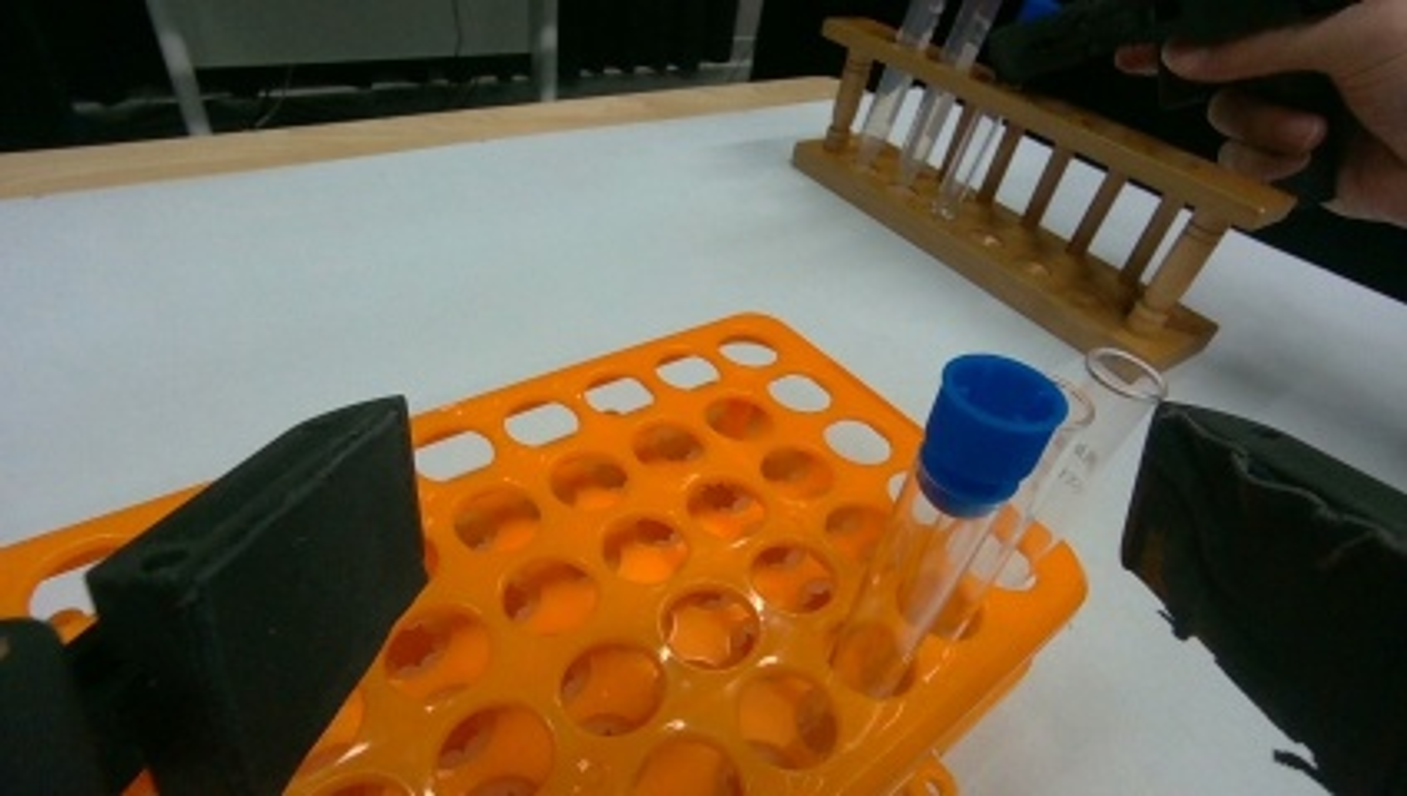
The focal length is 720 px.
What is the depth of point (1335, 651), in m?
0.063
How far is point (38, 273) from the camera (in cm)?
26.7
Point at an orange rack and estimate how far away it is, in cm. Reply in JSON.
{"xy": [658, 489], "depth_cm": 16.5}
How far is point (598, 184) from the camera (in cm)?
39.2
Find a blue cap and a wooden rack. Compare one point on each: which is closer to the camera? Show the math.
Blue cap: pixel (993, 449), depth ≈ 9.2 cm
Wooden rack: pixel (1100, 306), depth ≈ 34.0 cm
Comparison: 9.2 < 34.0
Answer: blue cap
